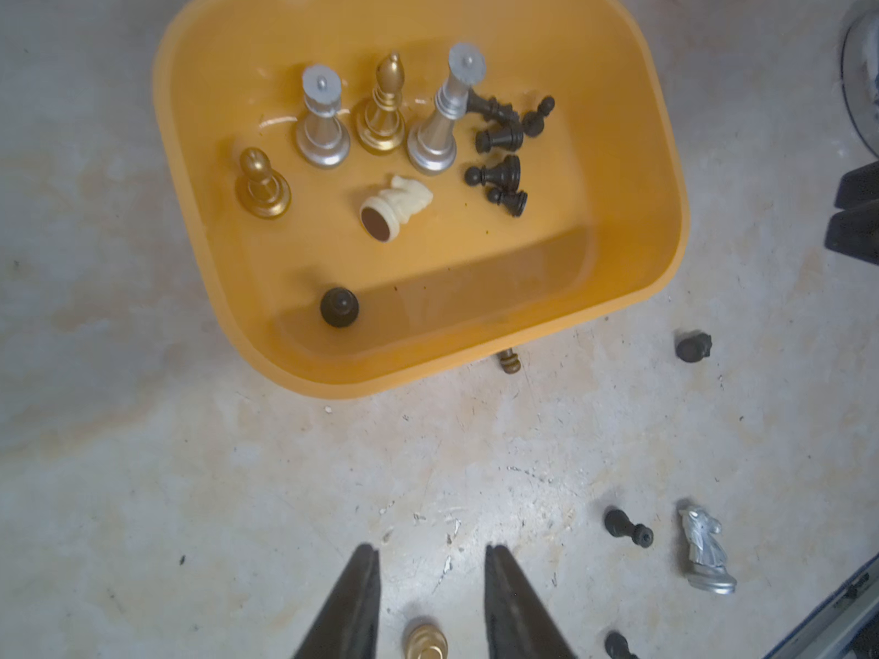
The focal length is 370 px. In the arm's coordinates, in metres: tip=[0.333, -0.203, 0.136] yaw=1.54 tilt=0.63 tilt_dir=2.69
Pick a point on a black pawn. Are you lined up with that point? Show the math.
Black pawn: at (535, 117)
Spot straight below the gripper: (359, 459)
Error right in the image ≈ 0.111 m
Error up in the image ≈ 0.204 m
Image right, in the arm's axes = (cos(yaw), sin(yaw)) = (cos(1.54), sin(1.54)) = (0.031, 1.000)
Image up, in the arm's axes = (-sin(yaw), cos(yaw)) = (-1.000, 0.031)
Move = error right × image right + error up × image up = 0.111 × (0.031, 1.000) + 0.204 × (-1.000, 0.031) = (-0.201, 0.117) m
Target = tip + move = (0.333, -0.203) + (-0.201, 0.117) = (0.132, -0.086) m
Length of the move = √((-0.201)² + 0.117²) = 0.233 m
Lined up (within 0.02 m)? 0.233 ≥ 0.02, so no
